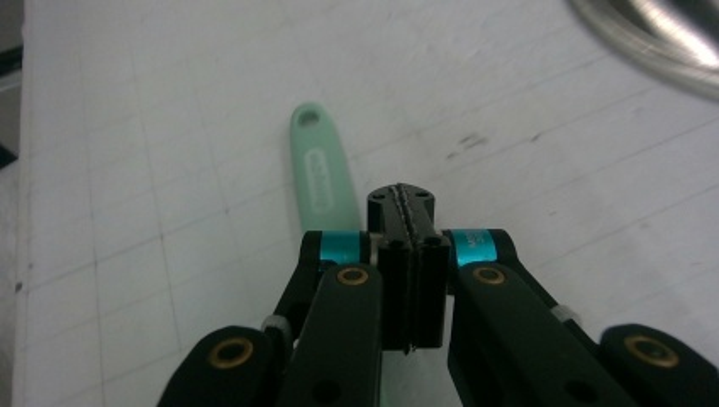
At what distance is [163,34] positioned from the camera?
172 millimetres

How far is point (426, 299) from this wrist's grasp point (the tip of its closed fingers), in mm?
39

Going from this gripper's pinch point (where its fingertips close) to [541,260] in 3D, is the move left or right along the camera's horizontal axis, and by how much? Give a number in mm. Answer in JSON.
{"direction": "right", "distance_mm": 45}

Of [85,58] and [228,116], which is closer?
[228,116]

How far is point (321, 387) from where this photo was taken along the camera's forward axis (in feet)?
0.152

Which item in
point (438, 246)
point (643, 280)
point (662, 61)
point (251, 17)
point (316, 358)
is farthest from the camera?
point (251, 17)

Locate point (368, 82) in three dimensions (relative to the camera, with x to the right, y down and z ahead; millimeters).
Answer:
(4, -48, 145)

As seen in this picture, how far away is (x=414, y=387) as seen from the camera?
0.322 ft

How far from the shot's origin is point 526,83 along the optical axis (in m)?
0.136

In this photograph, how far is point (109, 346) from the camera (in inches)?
4.38

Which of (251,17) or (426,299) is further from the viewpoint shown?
(251,17)

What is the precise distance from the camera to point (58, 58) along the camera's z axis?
0.172 metres

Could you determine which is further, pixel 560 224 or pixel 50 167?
pixel 50 167

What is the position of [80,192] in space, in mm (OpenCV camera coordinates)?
(-105, -4, 137)

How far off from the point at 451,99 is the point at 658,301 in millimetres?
89

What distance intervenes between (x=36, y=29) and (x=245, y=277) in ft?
0.588

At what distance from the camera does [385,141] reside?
13.3cm

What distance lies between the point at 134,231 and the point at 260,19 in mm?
108

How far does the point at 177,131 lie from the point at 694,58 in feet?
0.623

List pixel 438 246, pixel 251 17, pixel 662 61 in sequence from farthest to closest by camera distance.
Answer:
pixel 251 17 → pixel 662 61 → pixel 438 246

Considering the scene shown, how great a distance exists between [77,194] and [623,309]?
0.606 feet

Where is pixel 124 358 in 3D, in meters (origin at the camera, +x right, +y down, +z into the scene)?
(-0.070, 0.046, 0.109)

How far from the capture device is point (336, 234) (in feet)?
0.283

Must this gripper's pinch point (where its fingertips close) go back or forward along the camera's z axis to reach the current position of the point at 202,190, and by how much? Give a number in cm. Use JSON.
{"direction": "forward", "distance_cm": 2.0}

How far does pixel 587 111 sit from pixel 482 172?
0.146ft

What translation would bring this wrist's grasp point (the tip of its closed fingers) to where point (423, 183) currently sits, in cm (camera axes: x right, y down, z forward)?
(1.3, -1.3, 1.2)

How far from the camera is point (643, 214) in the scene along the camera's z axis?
0.111 meters
